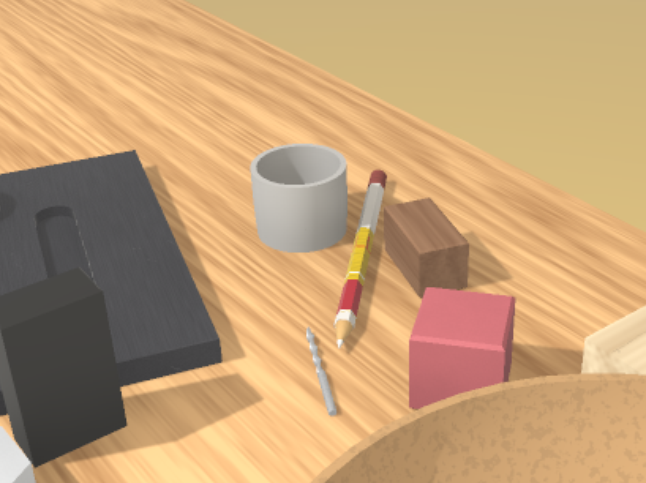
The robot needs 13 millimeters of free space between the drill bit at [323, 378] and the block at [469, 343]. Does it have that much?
Yep
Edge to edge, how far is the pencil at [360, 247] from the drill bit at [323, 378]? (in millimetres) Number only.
7
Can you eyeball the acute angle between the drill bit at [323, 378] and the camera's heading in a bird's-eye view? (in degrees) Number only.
9
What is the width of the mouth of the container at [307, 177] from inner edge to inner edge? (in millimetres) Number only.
37
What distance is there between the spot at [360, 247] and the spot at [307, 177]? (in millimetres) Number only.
54
